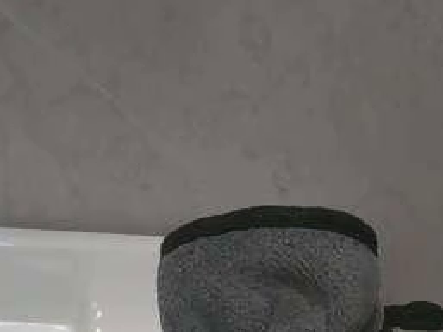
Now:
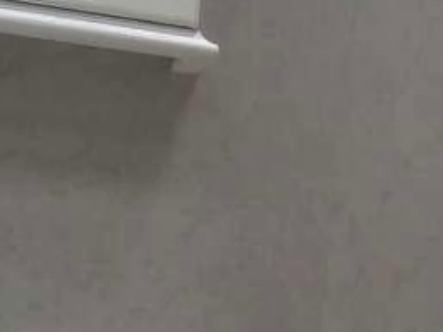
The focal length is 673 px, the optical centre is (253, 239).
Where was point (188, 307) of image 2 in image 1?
[306, 90]
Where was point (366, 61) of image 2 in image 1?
out of view
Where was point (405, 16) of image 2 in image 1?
out of view
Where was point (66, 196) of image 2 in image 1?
out of view
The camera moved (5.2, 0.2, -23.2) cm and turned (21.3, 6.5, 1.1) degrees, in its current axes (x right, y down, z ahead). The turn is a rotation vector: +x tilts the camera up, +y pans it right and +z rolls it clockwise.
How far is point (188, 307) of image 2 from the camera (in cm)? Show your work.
Match in image 1: (306, 90)
Lens distortion: small
With the camera's turn undone = (306, 90) rotated by (-21.3, -6.5, -1.1) degrees = (228, 343)
Disparity in x = 228 - 188 = 40 px
Pixels from centre = 228 - 253 = -25 px
Depth = (focal length × move right - pixels from centre × move ahead) / disparity = (673 × 5.2 - (-25) × (-23.2)) / 40 = (3499.6 - 580) / 40 = 2919.6 / 40 = 73.0 cm
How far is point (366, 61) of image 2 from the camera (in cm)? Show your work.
Match in image 1: out of view, so can't triangulate
Depth ≈ 72.6 cm
